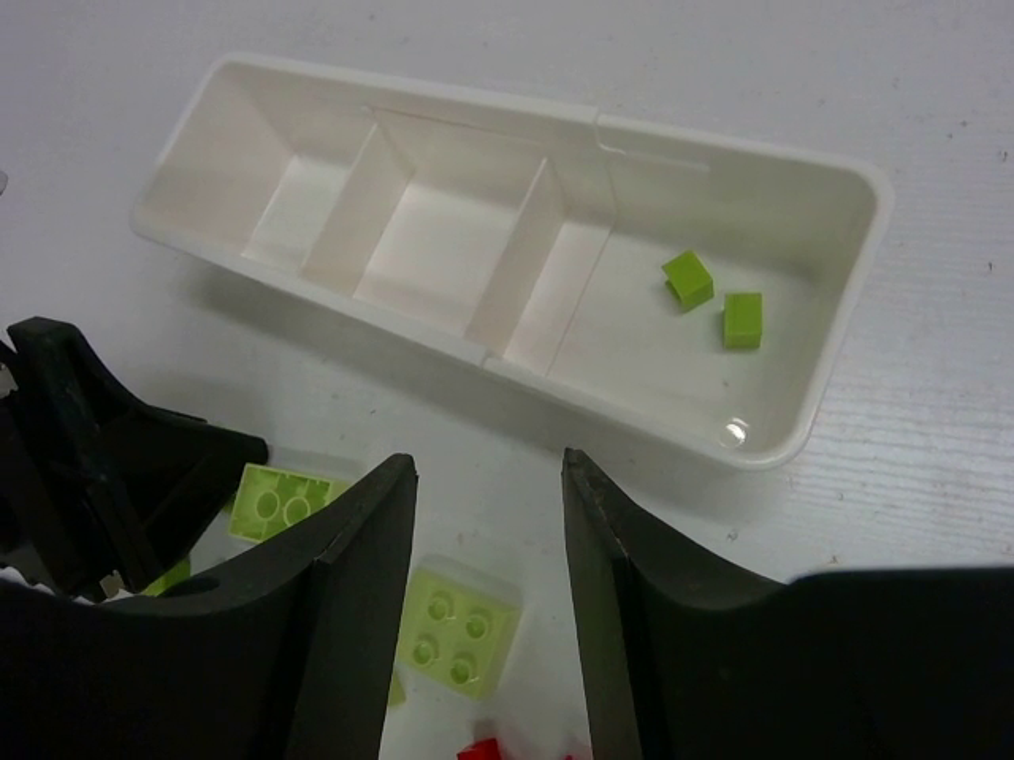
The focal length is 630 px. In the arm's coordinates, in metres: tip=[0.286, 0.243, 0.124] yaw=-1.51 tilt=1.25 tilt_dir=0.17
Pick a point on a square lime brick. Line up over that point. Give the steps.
Square lime brick: pixel (691, 285)
Where the gripper would land: (589, 521)
Offset right in the image ≈ 0.049 m
Offset up in the image ≈ 0.082 m
Image right, in the arm's axes = (cos(yaw), sin(yaw)) = (cos(-1.51), sin(-1.51)) = (0.061, -0.998)
Image up, in the arm's axes = (-sin(yaw), cos(yaw)) = (0.998, 0.061)
Move = offset right × image right + offset up × image up = 0.049 × (0.061, -0.998) + 0.082 × (0.998, 0.061) = (0.085, -0.044) m
Goal = tip + move = (0.286, 0.243) + (0.085, -0.044) = (0.371, 0.199) m
Distance to move = √(0.085² + (-0.044)²) = 0.096 m
Lined up to begin with (within 0.02 m)? 0.096 ≥ 0.02, so no
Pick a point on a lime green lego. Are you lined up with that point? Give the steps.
Lime green lego: pixel (455, 637)
Where the gripper would land: (589, 521)
Offset right in the image ≈ -0.047 m
Offset up in the image ≈ -0.040 m
Image right, in the arm's axes = (cos(yaw), sin(yaw)) = (cos(-1.51), sin(-1.51)) = (0.061, -0.998)
Image up, in the arm's axes = (-sin(yaw), cos(yaw)) = (0.998, 0.061)
Move = offset right × image right + offset up × image up = -0.047 × (0.061, -0.998) + (-0.040) × (0.998, 0.061) = (-0.043, 0.044) m
Goal = tip + move = (0.286, 0.243) + (-0.043, 0.044) = (0.243, 0.287) m
Distance to move = √((-0.043)² + 0.044²) = 0.062 m
Lined up (within 0.02 m)? 0.062 ≥ 0.02, so no
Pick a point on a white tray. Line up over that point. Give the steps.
White tray: pixel (350, 182)
Where the gripper would land: (589, 521)
Offset right in the image ≈ -0.086 m
Offset up in the image ≈ 0.146 m
Image right, in the arm's axes = (cos(yaw), sin(yaw)) = (cos(-1.51), sin(-1.51)) = (0.061, -0.998)
Image up, in the arm's axes = (-sin(yaw), cos(yaw)) = (0.998, 0.061)
Move = offset right × image right + offset up × image up = -0.086 × (0.061, -0.998) + 0.146 × (0.998, 0.061) = (0.140, 0.095) m
Goal = tip + move = (0.286, 0.243) + (0.140, 0.095) = (0.426, 0.338) m
Distance to move = √(0.140² + 0.095²) = 0.169 m
Lined up to begin with (within 0.02 m)? 0.169 ≥ 0.02, so no
